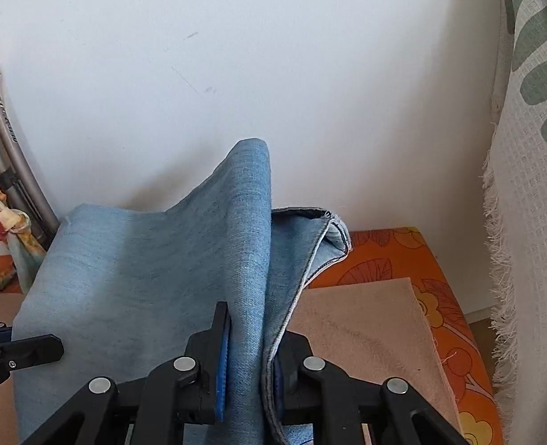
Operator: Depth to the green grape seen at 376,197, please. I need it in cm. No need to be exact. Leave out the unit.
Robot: Not in frame.
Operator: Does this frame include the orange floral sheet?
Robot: Yes.
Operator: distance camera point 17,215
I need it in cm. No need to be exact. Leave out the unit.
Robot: 18
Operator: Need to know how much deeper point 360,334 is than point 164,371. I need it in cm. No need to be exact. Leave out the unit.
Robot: 16
